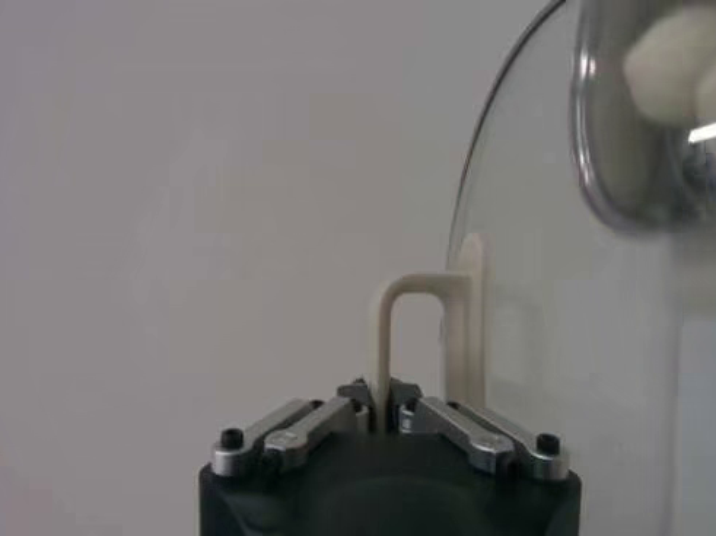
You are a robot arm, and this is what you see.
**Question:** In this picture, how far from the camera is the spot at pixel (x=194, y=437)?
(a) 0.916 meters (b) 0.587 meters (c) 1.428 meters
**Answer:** b

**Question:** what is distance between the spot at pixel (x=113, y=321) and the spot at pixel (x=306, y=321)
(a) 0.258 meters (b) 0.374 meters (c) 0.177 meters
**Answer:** a

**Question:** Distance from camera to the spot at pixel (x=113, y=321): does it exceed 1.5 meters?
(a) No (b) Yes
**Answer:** a

